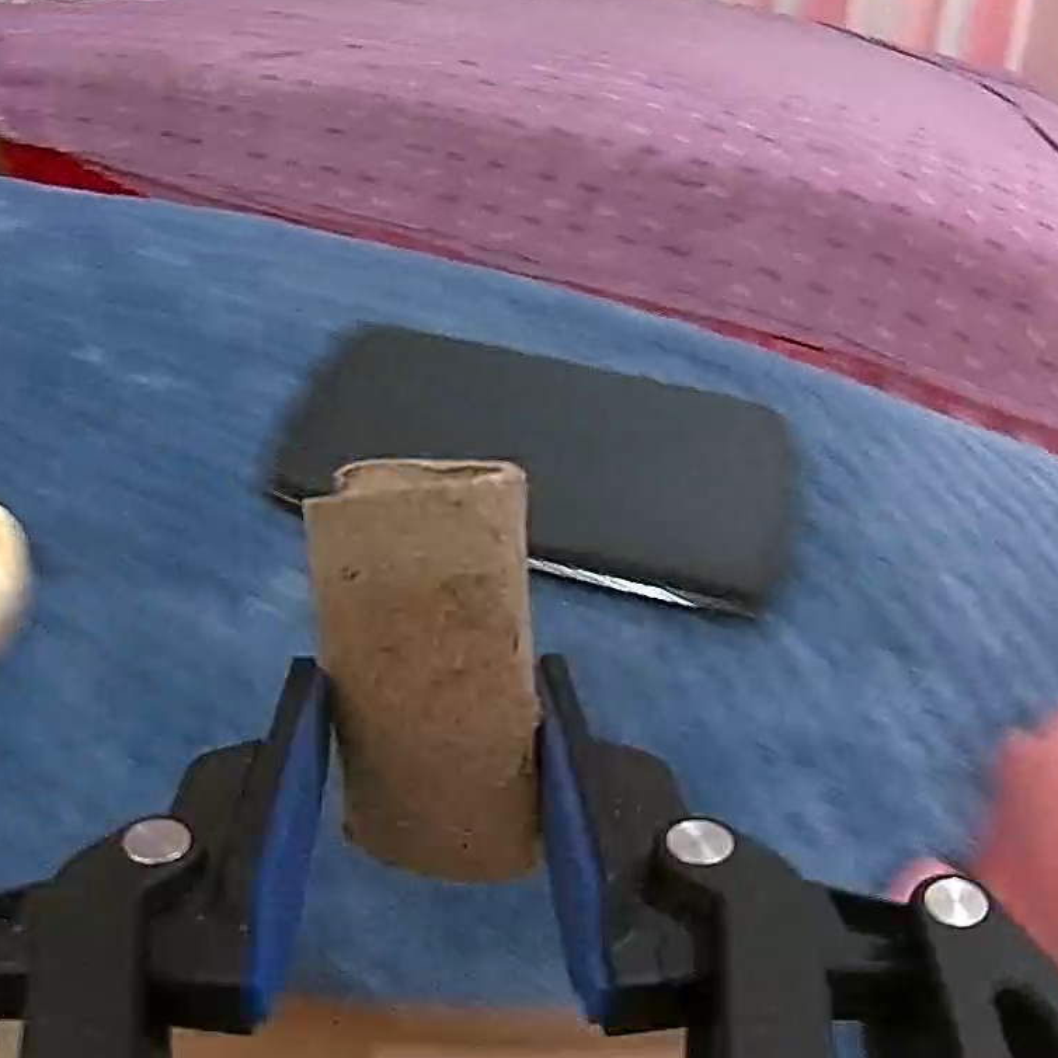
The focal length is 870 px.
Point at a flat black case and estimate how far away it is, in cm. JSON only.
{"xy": [560, 489], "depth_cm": 24.4}
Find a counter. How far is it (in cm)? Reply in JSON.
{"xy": [981, 655], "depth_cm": 20.7}
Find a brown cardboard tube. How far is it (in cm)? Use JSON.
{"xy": [427, 655], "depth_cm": 10.4}
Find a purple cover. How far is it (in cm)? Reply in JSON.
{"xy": [632, 135], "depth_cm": 79.8}
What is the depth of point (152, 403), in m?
0.286
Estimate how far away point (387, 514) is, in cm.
10.3
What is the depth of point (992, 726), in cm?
18.9
